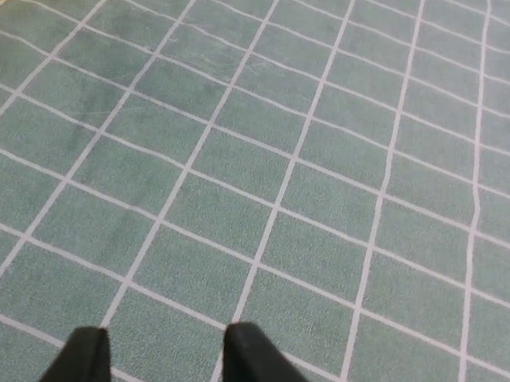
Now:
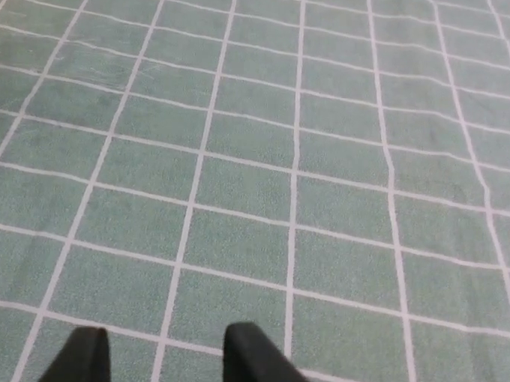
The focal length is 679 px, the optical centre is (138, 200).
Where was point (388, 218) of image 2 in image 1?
[464, 257]
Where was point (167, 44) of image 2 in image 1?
[277, 42]
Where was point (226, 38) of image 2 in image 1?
[335, 45]
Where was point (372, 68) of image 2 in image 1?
[476, 102]
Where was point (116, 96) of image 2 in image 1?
[221, 87]
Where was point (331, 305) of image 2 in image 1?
[394, 330]
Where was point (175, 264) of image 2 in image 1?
[252, 262]
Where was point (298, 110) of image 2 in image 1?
[396, 132]
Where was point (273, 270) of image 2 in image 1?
[344, 286]
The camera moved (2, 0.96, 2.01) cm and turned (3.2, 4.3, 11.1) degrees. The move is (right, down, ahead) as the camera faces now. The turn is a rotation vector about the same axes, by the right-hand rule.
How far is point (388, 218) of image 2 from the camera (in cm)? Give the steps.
Same point in image 1: (464, 257)
Lens distortion: small
Corrected for the turn = (464, 257) rotated by (-3.2, -4.3, -11.1) degrees = (413, 235)
Disparity in x = 413 - 388 = 25 px
Pixels from centre = 413 - 138 = 275 px
Depth = (focal length × move right - pixels from centre × move ahead) / disparity = (679 × 2 - 275 × 2.01) / 25 = (1358 - 552.75) / 25 = 805.25 / 25 = 32.2 cm
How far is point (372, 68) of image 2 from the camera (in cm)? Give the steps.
Same point in image 1: (476, 102)
Lens distortion: small
Corrected for the turn = (476, 102) rotated by (-3.2, -4.3, -11.1) degrees = (392, 87)
Disparity in x = 392 - 372 = 20 px
Pixels from centre = 392 - 138 = 254 px
Depth = (focal length × move right - pixels from centre × move ahead) / disparity = (679 × 2 - 254 × 2.01) / 20 = (1358 - 510.54) / 20 = 847.46 / 20 = 42.4 cm
